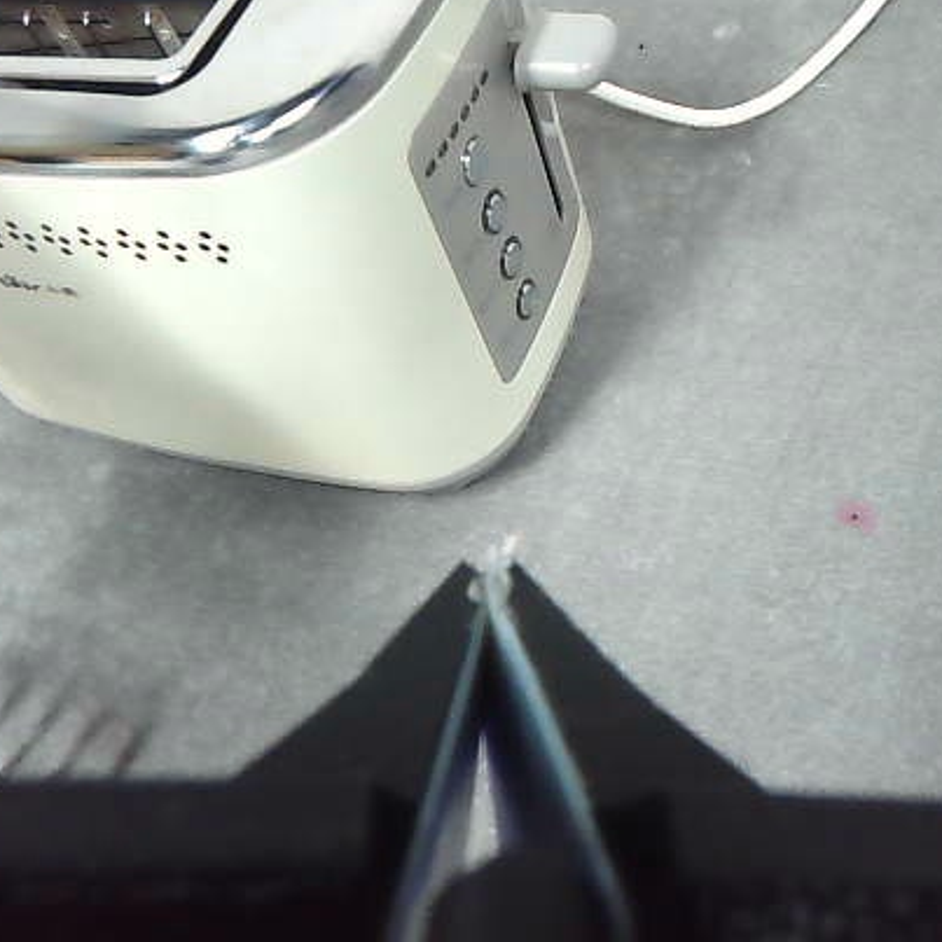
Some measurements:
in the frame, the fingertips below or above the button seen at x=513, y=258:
below
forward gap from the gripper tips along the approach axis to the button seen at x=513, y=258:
0.216 metres
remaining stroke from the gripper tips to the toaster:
0.148 metres
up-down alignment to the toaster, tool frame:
0.039 metres up
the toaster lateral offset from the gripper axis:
0.079 metres left
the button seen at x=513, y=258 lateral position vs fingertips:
0.003 metres right
